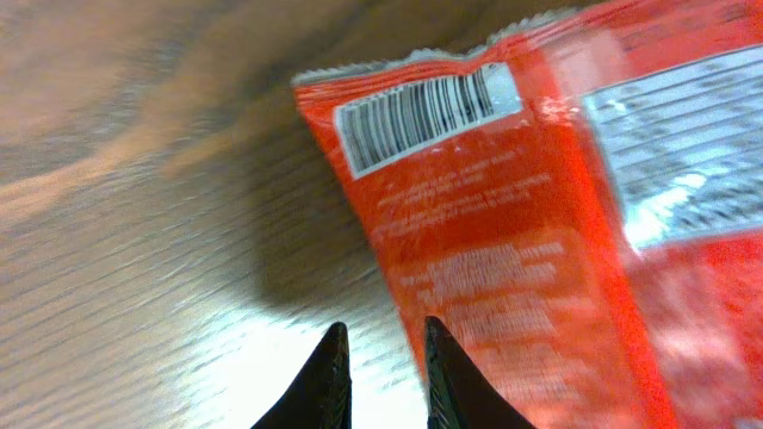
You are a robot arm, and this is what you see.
Tell me how wide the barcode at pixel (394, 123) is.
Answer:
The barcode at pixel (394, 123): about 1.8 centimeters.
What would a ruler say the barcode at pixel (394, 123) is, lengthwise?
Answer:
It measures roughly 5.4 centimeters.
Length of the straight line joining the crinkled red packet at pixel (544, 156) and the barcode at pixel (394, 123)?
Answer:
Roughly 4.6 centimeters in a straight line.
depth of the barcode at pixel (394, 123)
Answer:
Depth: 11.6 centimeters.
How far away from the viewer does the crinkled red packet sit?
Answer:
Approximately 11.6 centimeters.
